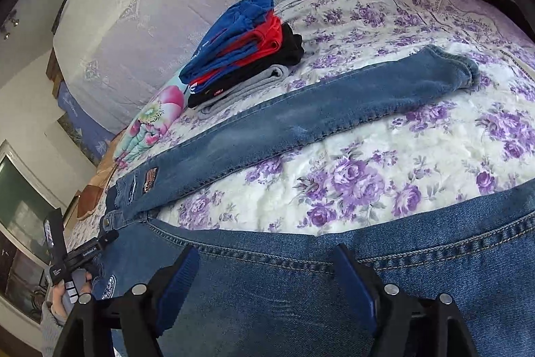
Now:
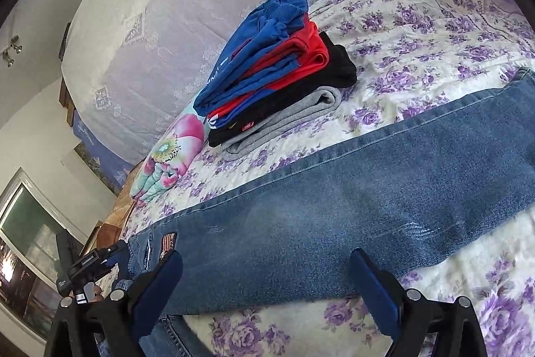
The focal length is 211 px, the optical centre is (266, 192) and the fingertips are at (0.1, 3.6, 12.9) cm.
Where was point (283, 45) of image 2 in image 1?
[247, 35]
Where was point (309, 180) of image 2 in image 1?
[250, 119]
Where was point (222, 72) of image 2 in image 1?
[202, 52]
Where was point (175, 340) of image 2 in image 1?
[154, 229]
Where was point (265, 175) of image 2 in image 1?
[225, 120]
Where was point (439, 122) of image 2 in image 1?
[337, 82]
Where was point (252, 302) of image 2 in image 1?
[206, 183]
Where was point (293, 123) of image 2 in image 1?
[251, 90]
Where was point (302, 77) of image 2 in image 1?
[259, 57]
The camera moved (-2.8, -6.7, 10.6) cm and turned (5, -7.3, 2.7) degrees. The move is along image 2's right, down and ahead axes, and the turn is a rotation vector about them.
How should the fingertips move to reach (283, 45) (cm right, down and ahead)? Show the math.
In image 1: (247, 35)
Lens distortion: too large to triangulate
Estimated depth: about 21.7 cm
Right of the camera: about 2.1 cm
Down from the camera: about -18.4 cm
From the fingertips = (right, down, depth) - fingertips = (2.1, -18.4, 21.7) - (0.1, 3.6, 12.9) = (2.0, -22.0, 8.8) cm
Is that point where the fingertips would close? no
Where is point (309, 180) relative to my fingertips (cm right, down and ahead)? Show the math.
In image 1: (250, 119)
Lens distortion: too large to triangulate
Estimated depth: about 18.8 cm
Right of the camera = (x - centre x) * depth / focal length = (309 - 266) * 18.8 / 211 = 3.8 cm
Down from the camera = (y - centre y) * depth / focal length = (180 - 192) * 18.8 / 211 = -1.1 cm
From the fingertips = (right, down, depth) - fingertips = (3.8, -1.1, 18.8) - (0.1, 3.6, 12.9) = (3.7, -4.7, 5.9) cm
Is that point where the fingertips would close? no
